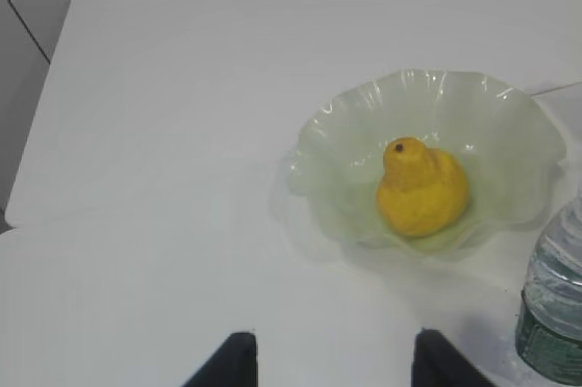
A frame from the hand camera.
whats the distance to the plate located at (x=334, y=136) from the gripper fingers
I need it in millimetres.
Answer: 378 millimeters
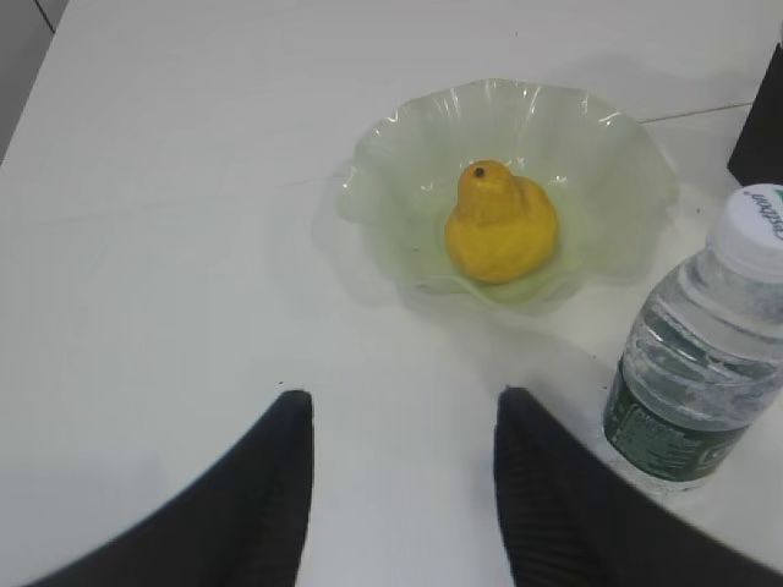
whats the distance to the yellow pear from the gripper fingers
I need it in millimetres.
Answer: 263 millimeters
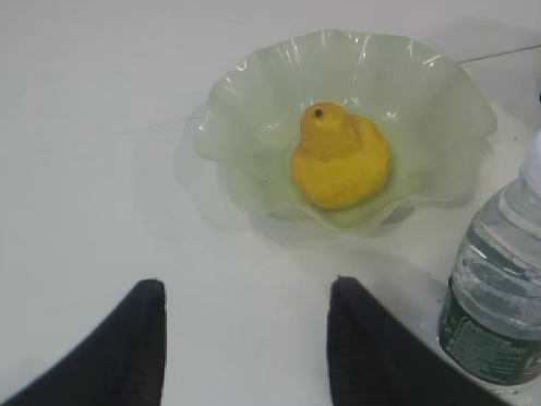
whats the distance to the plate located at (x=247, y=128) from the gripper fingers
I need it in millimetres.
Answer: 351 millimeters
